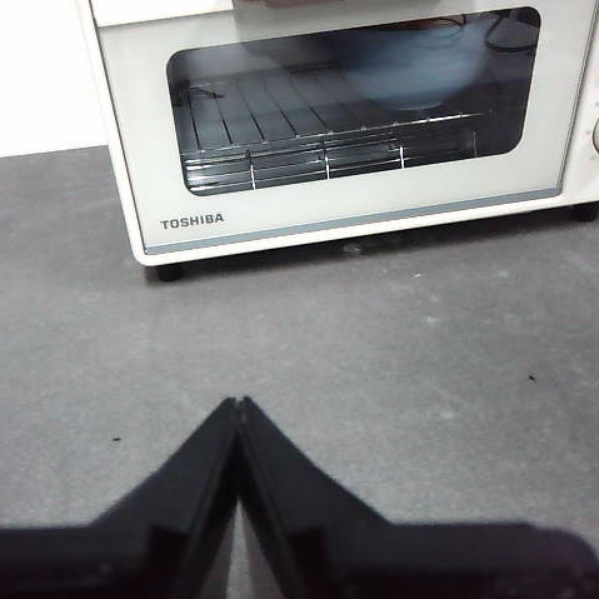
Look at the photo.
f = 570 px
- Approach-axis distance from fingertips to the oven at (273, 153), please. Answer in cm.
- 26.5 centimeters
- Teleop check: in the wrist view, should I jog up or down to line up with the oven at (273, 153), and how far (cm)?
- up by 3.3 centimeters
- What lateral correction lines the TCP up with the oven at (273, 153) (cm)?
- right by 2.2 centimeters
